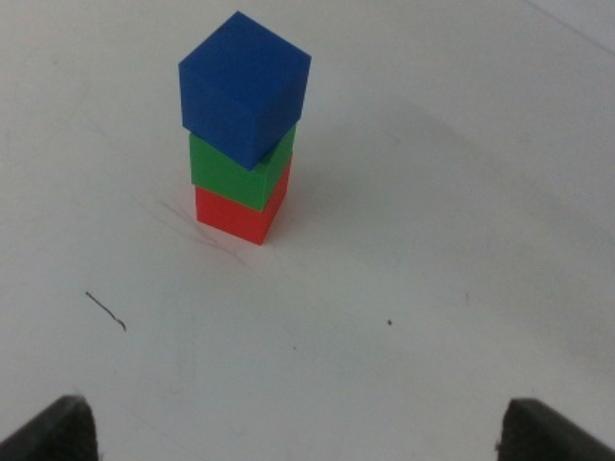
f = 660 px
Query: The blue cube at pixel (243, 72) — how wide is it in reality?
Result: About 7.0 cm.
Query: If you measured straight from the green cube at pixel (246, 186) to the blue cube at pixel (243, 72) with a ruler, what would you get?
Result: About 7.9 cm.
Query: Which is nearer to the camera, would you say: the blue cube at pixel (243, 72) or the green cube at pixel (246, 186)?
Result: The blue cube.
